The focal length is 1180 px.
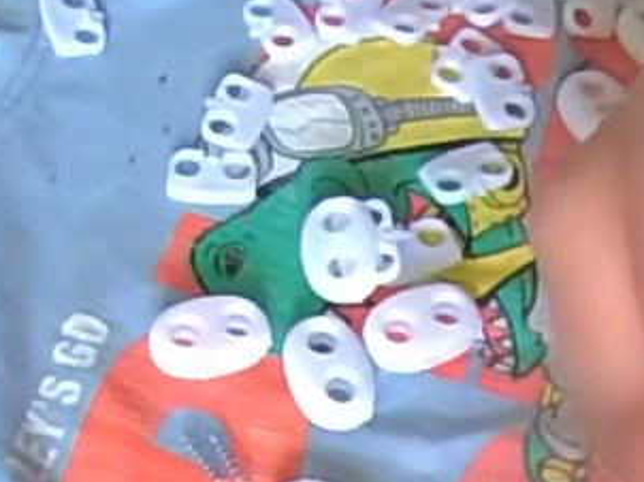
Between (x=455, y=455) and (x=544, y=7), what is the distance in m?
0.11

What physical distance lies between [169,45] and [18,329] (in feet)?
0.26

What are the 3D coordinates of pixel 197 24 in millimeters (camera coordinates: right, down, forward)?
(-28, -48, 264)

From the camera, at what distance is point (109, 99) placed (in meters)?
0.25

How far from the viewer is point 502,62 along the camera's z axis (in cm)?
25.9

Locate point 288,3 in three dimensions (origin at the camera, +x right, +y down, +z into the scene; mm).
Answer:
(-7, -53, 268)

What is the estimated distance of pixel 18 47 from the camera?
255 millimetres

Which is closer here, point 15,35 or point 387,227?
point 387,227

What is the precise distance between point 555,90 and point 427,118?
0.091 ft

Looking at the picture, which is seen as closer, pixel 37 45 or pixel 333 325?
pixel 333 325

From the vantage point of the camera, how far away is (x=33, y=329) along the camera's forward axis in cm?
21.7

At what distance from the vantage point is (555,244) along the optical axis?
0.451ft

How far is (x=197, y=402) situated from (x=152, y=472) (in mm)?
16

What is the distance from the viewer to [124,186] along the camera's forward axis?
24.0cm

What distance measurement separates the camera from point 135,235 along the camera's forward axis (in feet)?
0.76

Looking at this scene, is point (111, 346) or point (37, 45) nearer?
point (111, 346)

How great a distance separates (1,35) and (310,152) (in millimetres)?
72

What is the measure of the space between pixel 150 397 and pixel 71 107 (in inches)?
2.82

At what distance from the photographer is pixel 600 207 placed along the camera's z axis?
13.4cm

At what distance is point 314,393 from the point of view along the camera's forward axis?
21.2 centimetres

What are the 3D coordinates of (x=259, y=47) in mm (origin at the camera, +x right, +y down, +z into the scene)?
(-14, -43, 262)
